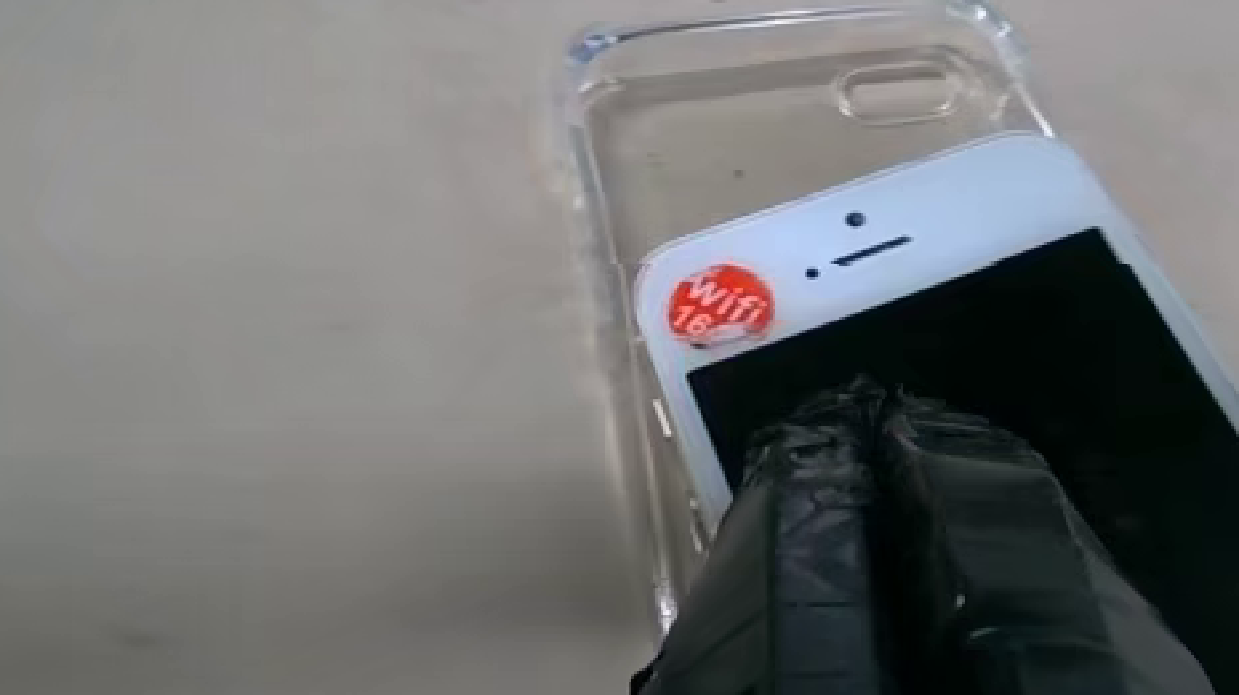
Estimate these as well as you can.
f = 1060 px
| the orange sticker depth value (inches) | 4.5 |
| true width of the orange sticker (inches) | 0.4 |
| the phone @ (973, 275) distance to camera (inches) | 4.7 |
